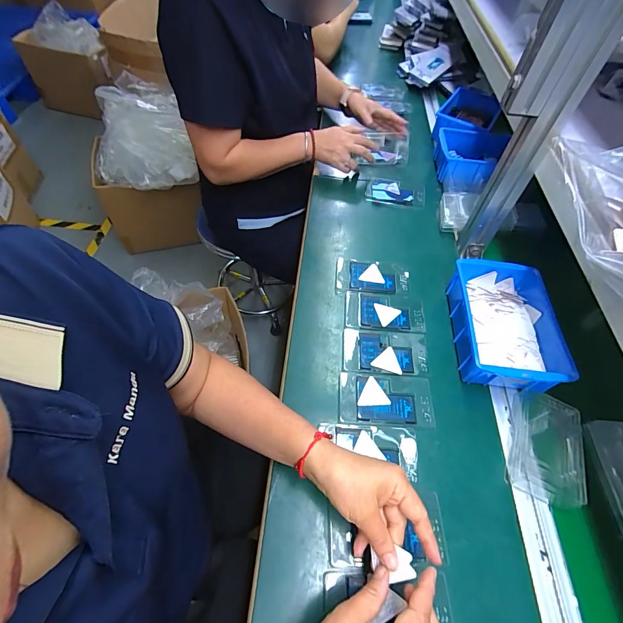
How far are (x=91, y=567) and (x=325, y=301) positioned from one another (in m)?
0.427

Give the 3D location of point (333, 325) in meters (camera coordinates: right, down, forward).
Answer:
(0.035, 0.023, 0.541)

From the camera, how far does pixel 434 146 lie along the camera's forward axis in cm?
86.0

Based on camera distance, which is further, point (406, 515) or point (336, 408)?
point (336, 408)

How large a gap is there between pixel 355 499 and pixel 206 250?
1.462m

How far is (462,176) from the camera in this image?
73.3 cm

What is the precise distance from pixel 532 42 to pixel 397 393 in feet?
1.513

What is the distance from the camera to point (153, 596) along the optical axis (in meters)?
0.273

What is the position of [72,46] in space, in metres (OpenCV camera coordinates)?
(-1.326, -1.467, 1.862)

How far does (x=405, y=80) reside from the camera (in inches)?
41.79

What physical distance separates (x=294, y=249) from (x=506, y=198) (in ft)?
1.551

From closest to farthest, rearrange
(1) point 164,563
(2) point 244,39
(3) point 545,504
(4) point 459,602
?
1. (1) point 164,563
2. (4) point 459,602
3. (3) point 545,504
4. (2) point 244,39

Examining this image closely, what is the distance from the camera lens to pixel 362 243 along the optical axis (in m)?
0.646

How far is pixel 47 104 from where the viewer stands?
211.0 centimetres

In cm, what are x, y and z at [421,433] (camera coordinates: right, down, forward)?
(14.4, 16.0, 44.1)

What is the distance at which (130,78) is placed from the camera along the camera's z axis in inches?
52.06

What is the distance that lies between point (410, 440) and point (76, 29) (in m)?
2.638

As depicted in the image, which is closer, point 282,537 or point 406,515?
point 406,515

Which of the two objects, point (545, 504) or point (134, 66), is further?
point (134, 66)

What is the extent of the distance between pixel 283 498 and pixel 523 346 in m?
0.402

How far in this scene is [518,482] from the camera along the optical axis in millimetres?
414

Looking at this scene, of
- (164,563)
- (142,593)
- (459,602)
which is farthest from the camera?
(459,602)

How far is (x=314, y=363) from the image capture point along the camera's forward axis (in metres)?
0.503
